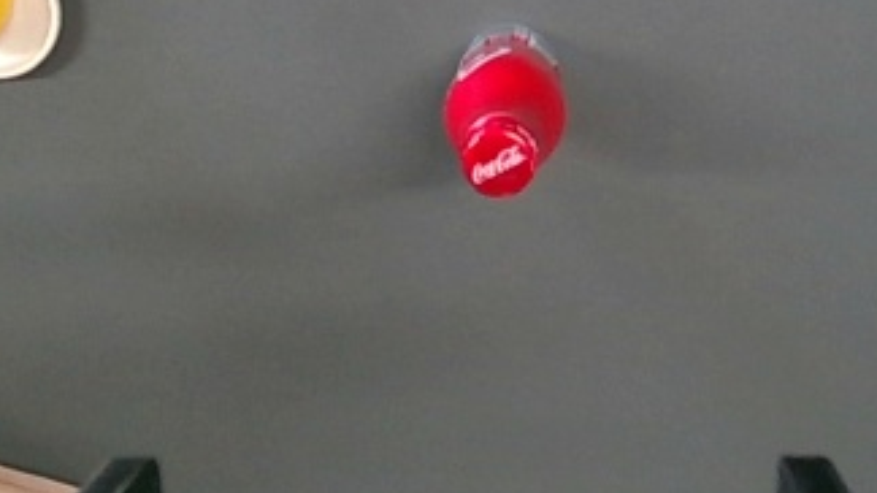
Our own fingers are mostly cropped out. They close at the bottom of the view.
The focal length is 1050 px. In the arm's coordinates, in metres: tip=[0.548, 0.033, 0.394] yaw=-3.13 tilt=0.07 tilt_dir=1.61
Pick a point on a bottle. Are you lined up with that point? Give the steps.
Bottle: at (502, 101)
Spot straight below the gripper: (497, 147)
Gap right in the picture ≈ 0.001 m
Gap up in the picture ≈ 0.010 m
Picture right, in the arm's axes = (cos(yaw), sin(yaw)) = (cos(-3.13), sin(-3.13)) = (-1.000, -0.012)
Picture up, in the arm's axes = (-sin(yaw), cos(yaw)) = (0.012, -1.000)
Move = gap right × picture right + gap up × picture up = 0.001 × (-1.000, -0.012) + 0.010 × (0.012, -1.000) = (-0.001, -0.010) m
Target = tip + move = (0.548, 0.033) + (-0.001, -0.010) = (0.547, 0.023) m
Length of the move = √((-0.001)² + (-0.010)²) = 0.010 m
Lined up (within 0.02 m)? 0.010 < 0.02, so yes
